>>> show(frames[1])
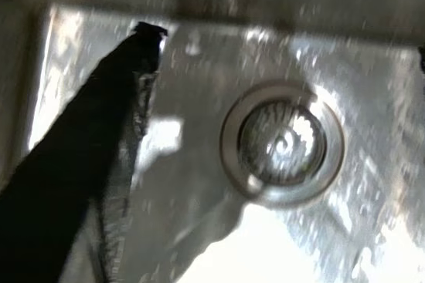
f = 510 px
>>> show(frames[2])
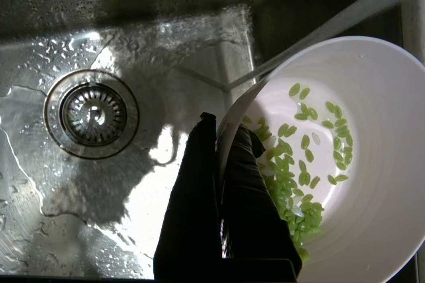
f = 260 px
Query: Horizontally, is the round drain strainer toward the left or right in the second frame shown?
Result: left
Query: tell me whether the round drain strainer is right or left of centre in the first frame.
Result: right
